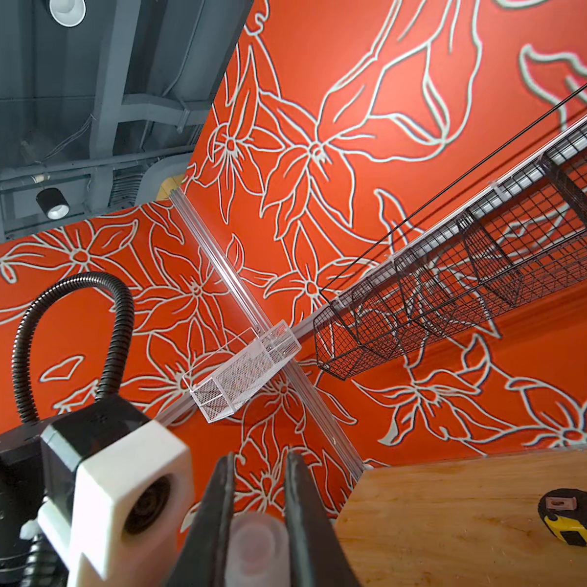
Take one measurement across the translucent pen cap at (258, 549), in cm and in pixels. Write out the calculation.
True span ~ 1.2 cm
Edges: (228, 549), (289, 549)
Span in pixels = 289 - 228 = 61 px
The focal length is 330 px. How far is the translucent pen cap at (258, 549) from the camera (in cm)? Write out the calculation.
Distance = focal length * true span / span in pixels = 330 * 1.2 / 61 = 6.5 cm
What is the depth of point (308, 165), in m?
0.70
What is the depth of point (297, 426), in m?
0.91
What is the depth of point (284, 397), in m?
0.93
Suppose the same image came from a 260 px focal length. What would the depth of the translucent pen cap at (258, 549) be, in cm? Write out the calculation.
Distance = focal length * true span / span in pixels = 260 * 1.2 / 61 = 5.1 cm
